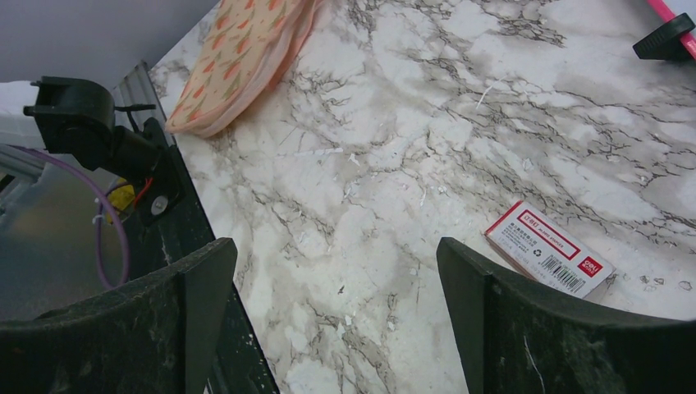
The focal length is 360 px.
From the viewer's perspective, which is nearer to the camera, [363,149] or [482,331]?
[482,331]

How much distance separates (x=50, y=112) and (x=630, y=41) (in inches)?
21.53

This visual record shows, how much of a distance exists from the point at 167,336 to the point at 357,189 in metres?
0.259

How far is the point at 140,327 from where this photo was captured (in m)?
0.080

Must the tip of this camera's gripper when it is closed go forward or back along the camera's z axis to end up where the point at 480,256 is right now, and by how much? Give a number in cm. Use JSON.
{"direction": "back", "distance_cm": 3.2}

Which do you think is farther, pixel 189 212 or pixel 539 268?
pixel 189 212

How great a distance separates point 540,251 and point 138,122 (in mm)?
617

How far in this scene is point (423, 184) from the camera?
311mm

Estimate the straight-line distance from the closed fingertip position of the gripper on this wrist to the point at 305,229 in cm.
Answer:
20.3

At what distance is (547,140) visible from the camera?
278 mm

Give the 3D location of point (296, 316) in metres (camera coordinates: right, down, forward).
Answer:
(-0.048, 0.104, 0.315)

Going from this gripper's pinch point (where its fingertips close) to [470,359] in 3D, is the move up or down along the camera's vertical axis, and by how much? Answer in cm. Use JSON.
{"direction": "down", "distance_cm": 3.1}

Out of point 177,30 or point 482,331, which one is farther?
point 177,30

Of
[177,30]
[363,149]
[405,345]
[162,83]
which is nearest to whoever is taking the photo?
[405,345]

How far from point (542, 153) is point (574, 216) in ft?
0.181

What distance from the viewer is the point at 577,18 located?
30.7cm

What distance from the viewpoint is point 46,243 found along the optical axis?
0.563 meters

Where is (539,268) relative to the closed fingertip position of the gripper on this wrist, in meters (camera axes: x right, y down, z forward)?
(0.131, 0.027, 0.084)

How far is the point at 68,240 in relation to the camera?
535 mm

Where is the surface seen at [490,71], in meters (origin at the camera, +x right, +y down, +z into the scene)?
(0.129, -0.117, 0.325)

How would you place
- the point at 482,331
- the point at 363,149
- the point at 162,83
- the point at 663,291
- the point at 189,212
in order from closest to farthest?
the point at 482,331
the point at 663,291
the point at 363,149
the point at 189,212
the point at 162,83

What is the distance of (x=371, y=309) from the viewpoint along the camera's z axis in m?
0.288

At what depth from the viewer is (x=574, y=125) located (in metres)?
0.273

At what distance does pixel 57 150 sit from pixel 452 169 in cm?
43.1

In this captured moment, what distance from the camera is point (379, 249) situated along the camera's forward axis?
1.002 ft

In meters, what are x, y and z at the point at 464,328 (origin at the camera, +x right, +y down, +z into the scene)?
(0.037, 0.042, 0.115)
